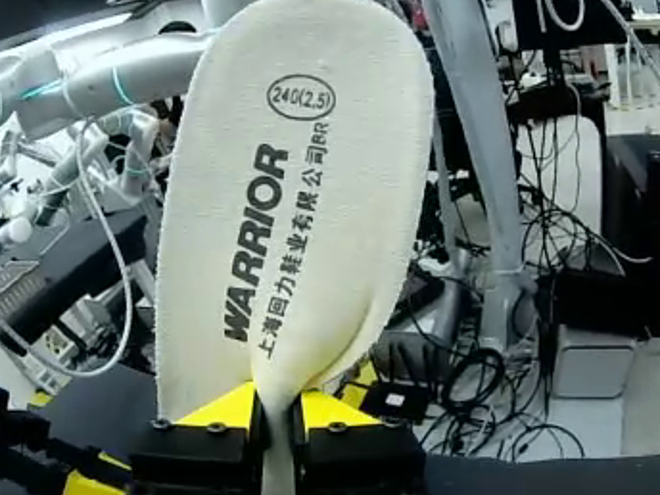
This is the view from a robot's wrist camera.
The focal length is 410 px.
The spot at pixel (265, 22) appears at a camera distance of four inches.
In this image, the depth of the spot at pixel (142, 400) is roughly twenty inches.
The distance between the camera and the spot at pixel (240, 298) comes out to four inches.
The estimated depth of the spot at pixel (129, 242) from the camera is fifty-one inches.
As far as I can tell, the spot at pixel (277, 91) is four inches from the camera.
